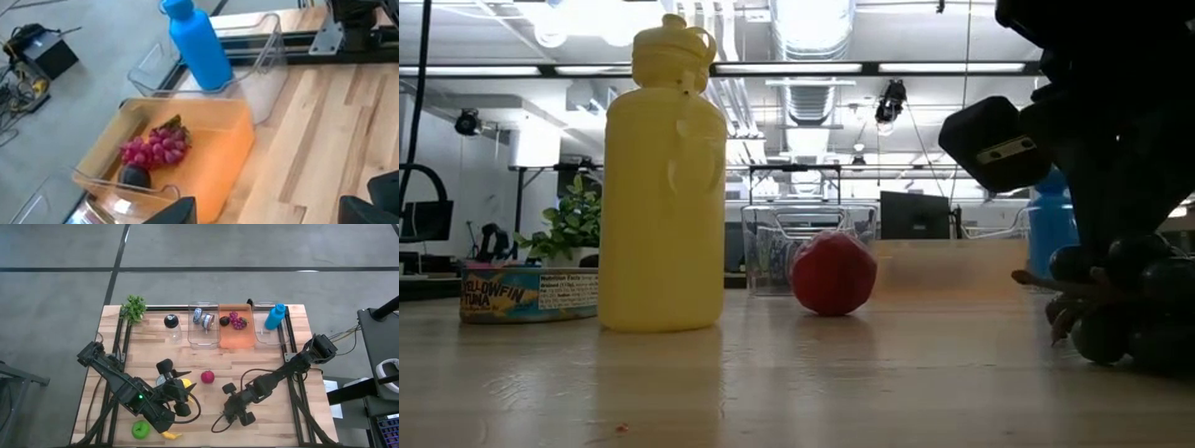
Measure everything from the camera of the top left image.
Where along the depth axis is the spot at column 120, row 152, counting from the camera? The spot at column 120, row 152 sits about 70.0 cm away.
camera to the spot at column 141, row 81 distance pls Depth: 70.6 cm.
How far do you reckon the spot at column 19, row 157 is from the spot at column 141, row 81? The distance is about 220.6 cm.
the depth at the spot at column 250, row 170? Somewhere near 56.5 cm.
Quick one: the spot at column 299, row 131 or the spot at column 23, row 193, which is farther out from the camera? The spot at column 23, row 193 is deeper.
How far are the spot at column 299, row 131 and the spot at column 23, row 193 from each other? Straight line: 213.4 cm.
please estimate depth for the spot at column 98, row 133 Looks like 241.3 cm.
camera to the spot at column 19, row 157 distance pls 260.4 cm from the camera.
